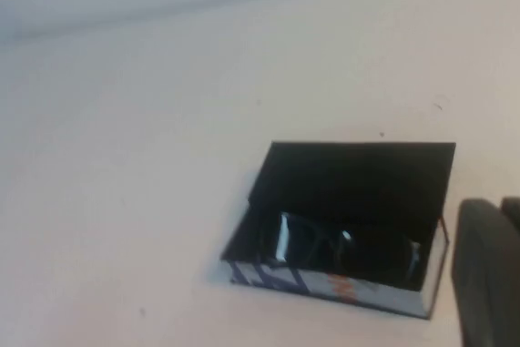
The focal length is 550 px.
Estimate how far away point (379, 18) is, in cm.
68.3
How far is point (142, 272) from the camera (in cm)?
51.1
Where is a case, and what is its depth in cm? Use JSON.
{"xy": [319, 285], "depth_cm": 41.2}
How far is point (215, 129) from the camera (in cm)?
63.3
